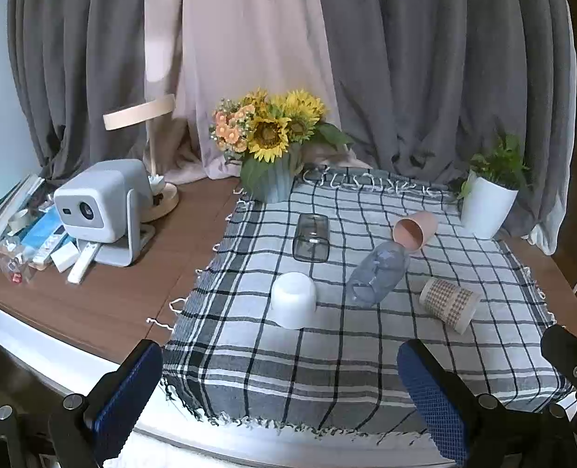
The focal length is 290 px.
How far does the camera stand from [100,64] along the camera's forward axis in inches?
22.80

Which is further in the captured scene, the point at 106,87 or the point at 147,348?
the point at 106,87

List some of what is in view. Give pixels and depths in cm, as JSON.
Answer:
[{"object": "white cup", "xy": [293, 299], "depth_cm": 38.0}]

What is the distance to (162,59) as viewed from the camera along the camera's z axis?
61.5cm

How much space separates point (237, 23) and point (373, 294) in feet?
2.205

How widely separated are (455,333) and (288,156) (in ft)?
1.621

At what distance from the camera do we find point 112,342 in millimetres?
368

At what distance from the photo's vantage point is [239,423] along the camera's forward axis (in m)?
0.413

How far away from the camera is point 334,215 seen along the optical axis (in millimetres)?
667

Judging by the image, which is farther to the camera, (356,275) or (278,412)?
(356,275)

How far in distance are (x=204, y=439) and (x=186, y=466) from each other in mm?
402

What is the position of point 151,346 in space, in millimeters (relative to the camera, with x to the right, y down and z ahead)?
(-50, 40, 90)

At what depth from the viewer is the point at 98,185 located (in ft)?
1.370

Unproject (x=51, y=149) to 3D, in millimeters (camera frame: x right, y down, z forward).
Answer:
(-949, -374, 827)

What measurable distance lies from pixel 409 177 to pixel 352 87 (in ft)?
0.983

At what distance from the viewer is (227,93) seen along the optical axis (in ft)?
2.161

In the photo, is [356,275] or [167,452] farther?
[167,452]

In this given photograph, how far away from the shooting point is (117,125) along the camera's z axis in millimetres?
499
